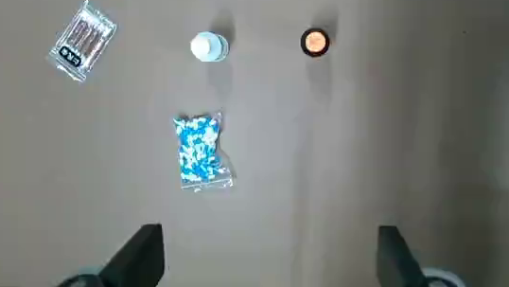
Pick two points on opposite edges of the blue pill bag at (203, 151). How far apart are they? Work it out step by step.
Actual span ~ 13.6 cm
Edges: (199, 115), (208, 188)
Span in pixels = sqrt((208 - 199)**2 + (188 - 115)**2) = 74 px
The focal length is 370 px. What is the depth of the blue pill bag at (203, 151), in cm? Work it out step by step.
Depth = focal length * actual span / span in pixels = 370 * 13.6 / 74 = 68.0 cm
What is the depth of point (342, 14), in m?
0.617
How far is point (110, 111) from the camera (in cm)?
65.8
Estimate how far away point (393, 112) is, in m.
0.639
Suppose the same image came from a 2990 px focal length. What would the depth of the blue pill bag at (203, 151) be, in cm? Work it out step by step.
Depth = focal length * actual span / span in pixels = 2990 * 13.6 / 74 = 549.5 cm
